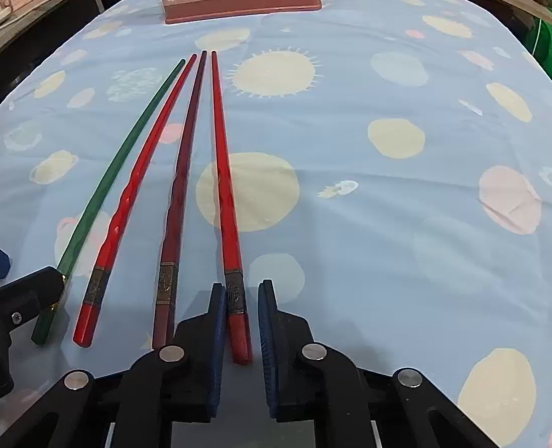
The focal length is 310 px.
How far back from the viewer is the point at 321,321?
0.120 meters

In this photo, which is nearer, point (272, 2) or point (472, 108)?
point (472, 108)

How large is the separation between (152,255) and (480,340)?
15.7cm

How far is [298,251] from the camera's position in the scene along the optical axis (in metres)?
0.138

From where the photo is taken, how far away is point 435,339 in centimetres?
11.1

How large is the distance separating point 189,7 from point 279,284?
1.073 feet

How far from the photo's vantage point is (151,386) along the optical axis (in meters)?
0.060

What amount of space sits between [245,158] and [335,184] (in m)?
0.051

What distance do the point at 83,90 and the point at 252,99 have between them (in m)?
0.174

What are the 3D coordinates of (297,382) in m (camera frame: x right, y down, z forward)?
(0.006, 0.039, 0.069)

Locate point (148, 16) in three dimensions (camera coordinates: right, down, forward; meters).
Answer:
(-0.166, -0.285, 0.328)

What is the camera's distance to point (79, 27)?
51.5 cm

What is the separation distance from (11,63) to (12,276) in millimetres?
615

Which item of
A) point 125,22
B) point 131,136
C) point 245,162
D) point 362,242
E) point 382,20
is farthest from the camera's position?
point 125,22

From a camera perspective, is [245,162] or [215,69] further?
[215,69]

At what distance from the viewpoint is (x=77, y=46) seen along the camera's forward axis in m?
0.309

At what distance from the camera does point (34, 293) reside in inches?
4.00

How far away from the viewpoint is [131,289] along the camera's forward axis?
0.131 m

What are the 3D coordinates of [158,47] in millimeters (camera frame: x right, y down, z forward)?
(-113, -177, 258)

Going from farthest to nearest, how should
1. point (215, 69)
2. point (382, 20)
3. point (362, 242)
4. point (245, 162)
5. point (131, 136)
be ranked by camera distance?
point (382, 20) → point (215, 69) → point (131, 136) → point (245, 162) → point (362, 242)

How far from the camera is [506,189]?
0.145 m

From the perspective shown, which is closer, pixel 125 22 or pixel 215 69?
pixel 215 69

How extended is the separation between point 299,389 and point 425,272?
0.286 feet
